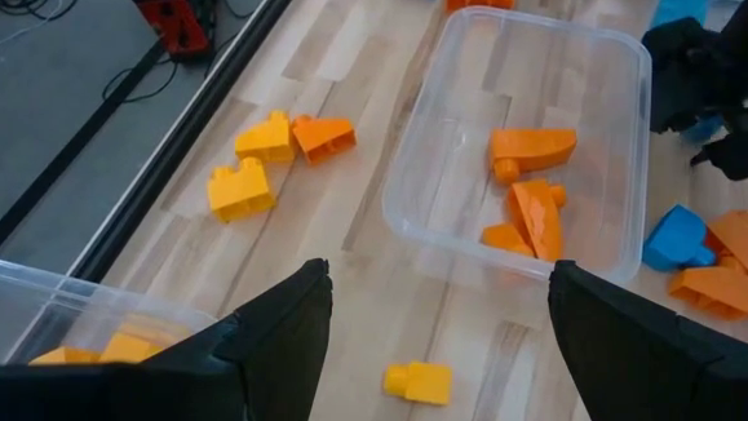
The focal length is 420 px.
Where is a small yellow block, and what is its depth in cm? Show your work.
Position in the image: (419, 381)
Endpoints: (385, 376), (450, 386)
Size in the image = sqrt((450 - 385)**2 + (386 - 376)**2) = 66 px
Actual size ~ 5.8 cm
Depth = focal length * actual size / size in the image = 420 * 5.8 / 66 = 36.9 cm
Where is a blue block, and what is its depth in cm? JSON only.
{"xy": [675, 251], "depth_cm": 41.0}
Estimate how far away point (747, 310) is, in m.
0.385
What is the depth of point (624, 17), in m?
0.605
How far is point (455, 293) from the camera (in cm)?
42.7
